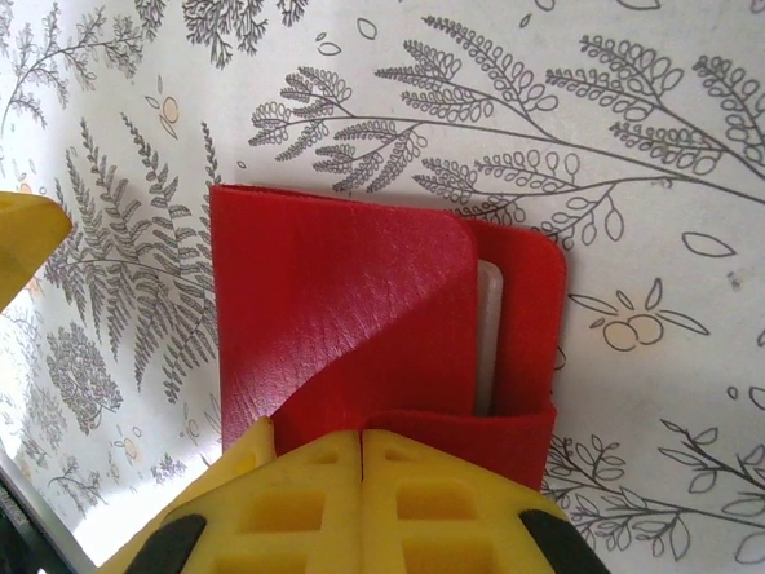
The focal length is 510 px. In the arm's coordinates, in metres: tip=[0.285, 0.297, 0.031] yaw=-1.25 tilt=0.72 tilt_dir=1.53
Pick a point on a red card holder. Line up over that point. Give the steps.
Red card holder: at (339, 314)
Going straight down, the gripper lands at: (423, 410)
Offset right in the image ≈ -0.011 m
Offset up in the image ≈ 0.023 m
Image right, in the arm's axes = (cos(yaw), sin(yaw)) = (cos(-1.25), sin(-1.25)) = (0.315, -0.949)
Image up, in the arm's axes = (-sin(yaw), cos(yaw)) = (0.949, 0.315)
Move = offset right × image right + offset up × image up = -0.011 × (0.315, -0.949) + 0.023 × (0.949, 0.315) = (0.018, 0.018) m
New position = tip + move = (0.285, 0.297) + (0.018, 0.018) = (0.303, 0.315) m
Distance to move = √(0.018² + 0.018²) = 0.025 m
Lined up before the move (within 0.02 m)? 0.025 ≥ 0.02, so no
